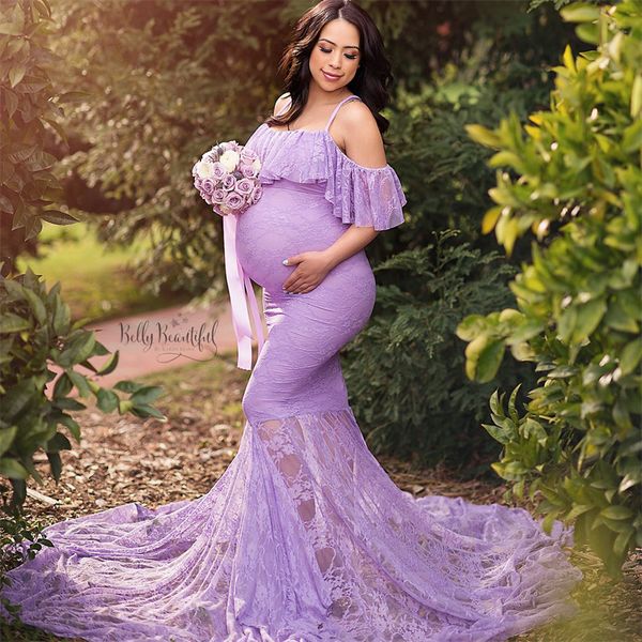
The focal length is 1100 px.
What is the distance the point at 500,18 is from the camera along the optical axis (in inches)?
260

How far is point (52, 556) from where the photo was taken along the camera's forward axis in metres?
4.03

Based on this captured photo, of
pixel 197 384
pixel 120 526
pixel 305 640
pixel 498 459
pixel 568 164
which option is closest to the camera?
pixel 568 164

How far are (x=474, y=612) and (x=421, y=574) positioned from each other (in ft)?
0.78

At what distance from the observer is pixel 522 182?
284cm

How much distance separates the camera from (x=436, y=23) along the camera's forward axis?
22.7 feet

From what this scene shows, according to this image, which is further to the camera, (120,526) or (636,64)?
(120,526)

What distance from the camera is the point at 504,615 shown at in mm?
3678

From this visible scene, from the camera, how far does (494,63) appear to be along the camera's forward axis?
696 centimetres

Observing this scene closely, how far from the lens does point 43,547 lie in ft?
13.6

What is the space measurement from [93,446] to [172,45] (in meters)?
2.33

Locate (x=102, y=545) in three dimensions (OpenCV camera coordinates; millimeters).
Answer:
(-837, 857, 4191)

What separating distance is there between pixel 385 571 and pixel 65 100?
6.51 feet

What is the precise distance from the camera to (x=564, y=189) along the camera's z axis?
2.63m

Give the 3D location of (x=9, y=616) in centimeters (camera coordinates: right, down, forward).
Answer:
(-102, 97, 358)

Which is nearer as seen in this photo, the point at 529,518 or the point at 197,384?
the point at 529,518

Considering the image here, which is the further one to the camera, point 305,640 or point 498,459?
point 498,459

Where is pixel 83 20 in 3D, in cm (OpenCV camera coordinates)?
(-139, -175, 641)

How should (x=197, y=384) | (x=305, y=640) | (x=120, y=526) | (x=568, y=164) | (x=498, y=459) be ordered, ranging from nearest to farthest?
(x=568, y=164) < (x=305, y=640) < (x=120, y=526) < (x=498, y=459) < (x=197, y=384)

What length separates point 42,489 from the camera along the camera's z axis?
5172 mm

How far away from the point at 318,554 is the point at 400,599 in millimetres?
322

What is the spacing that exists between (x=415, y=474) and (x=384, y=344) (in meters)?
0.70

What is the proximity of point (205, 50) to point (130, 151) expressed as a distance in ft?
2.90
